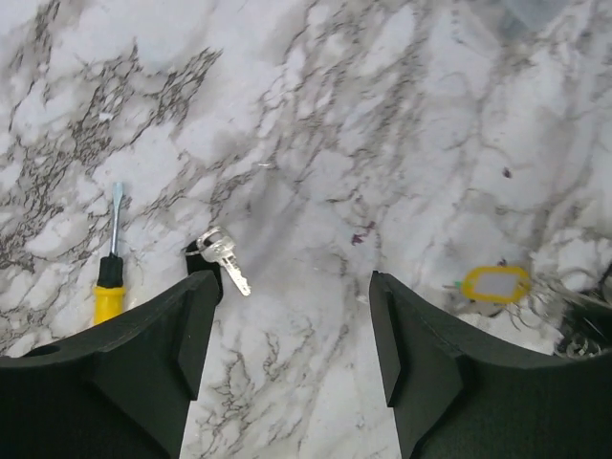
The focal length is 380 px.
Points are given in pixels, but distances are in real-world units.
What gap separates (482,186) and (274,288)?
0.644 ft

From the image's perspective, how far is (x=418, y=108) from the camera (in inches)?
12.08

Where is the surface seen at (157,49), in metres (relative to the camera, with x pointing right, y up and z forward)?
(-0.106, 0.129, 0.259)

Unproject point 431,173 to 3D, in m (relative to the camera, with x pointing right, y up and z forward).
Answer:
(0.101, 0.050, 0.308)

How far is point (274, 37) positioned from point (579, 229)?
12.51 inches

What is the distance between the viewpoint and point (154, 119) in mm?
257

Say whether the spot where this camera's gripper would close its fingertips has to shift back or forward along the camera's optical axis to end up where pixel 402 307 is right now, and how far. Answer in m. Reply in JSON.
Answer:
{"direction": "back", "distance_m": 0.046}

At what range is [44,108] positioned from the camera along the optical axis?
0.241 m

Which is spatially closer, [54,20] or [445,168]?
[54,20]

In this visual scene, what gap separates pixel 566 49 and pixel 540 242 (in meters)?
0.184

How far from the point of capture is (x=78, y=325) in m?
0.243

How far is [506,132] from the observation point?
1.073ft

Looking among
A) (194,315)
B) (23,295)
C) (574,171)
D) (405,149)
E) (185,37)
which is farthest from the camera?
(574,171)

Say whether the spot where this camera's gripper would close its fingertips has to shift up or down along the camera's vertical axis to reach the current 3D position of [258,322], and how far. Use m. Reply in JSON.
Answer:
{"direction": "down", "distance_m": 0.045}

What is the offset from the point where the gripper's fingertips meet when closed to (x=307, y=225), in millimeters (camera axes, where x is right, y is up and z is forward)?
(5, 25, 132)

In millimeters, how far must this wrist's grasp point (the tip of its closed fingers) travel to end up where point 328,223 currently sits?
141

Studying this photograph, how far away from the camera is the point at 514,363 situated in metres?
0.061

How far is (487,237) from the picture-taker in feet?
1.049

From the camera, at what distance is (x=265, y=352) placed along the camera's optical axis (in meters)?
0.271

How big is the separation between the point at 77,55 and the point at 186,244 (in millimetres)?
144

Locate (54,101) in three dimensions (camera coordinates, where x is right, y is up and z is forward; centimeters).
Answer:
(-16.7, 8.7, 24.3)

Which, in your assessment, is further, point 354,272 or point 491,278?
point 491,278

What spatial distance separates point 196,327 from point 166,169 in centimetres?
16.8

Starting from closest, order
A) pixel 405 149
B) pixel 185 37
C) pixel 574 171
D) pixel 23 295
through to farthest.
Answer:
1. pixel 23 295
2. pixel 185 37
3. pixel 405 149
4. pixel 574 171

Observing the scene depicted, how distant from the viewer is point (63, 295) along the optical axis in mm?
241

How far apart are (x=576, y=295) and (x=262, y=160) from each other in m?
0.309

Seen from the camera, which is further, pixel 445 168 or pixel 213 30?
pixel 445 168
